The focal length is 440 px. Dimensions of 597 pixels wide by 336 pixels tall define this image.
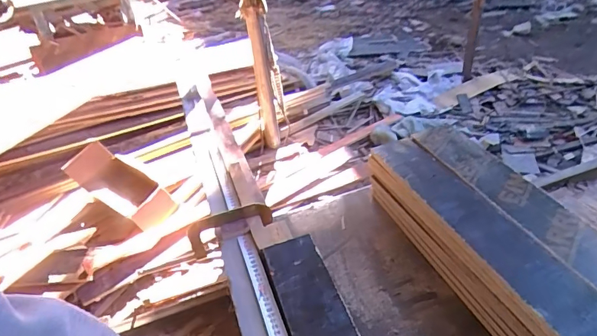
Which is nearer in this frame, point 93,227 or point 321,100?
point 93,227

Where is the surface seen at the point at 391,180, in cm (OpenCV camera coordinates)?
(16.4, 2.3, 77.0)

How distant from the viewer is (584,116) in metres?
2.399

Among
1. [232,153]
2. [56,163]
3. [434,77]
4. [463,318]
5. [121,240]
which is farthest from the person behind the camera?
[434,77]

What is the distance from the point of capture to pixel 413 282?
68.8cm

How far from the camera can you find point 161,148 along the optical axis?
2042 millimetres

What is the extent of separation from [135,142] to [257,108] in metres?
0.629

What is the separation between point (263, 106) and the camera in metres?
2.254

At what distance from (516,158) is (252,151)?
133.6cm

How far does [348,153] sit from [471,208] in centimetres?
144.5

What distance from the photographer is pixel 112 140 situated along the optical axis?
7.163ft

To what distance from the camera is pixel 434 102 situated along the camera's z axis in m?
2.597

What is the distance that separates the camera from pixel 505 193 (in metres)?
0.663

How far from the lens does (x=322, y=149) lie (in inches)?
91.13

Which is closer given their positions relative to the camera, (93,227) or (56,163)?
(93,227)

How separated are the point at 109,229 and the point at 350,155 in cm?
109.7

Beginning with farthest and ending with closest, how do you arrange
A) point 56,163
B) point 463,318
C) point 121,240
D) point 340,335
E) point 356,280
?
point 56,163 > point 121,240 > point 356,280 > point 463,318 > point 340,335

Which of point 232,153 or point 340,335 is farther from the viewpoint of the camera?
point 232,153

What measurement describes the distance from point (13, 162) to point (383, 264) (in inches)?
75.73

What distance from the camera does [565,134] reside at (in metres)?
2.228

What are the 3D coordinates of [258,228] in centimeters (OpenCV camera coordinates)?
(-6.8, 10.3, 75.0)

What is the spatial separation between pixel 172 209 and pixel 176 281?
0.355m

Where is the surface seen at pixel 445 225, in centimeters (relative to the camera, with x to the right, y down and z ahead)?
(21.3, 8.3, 62.8)
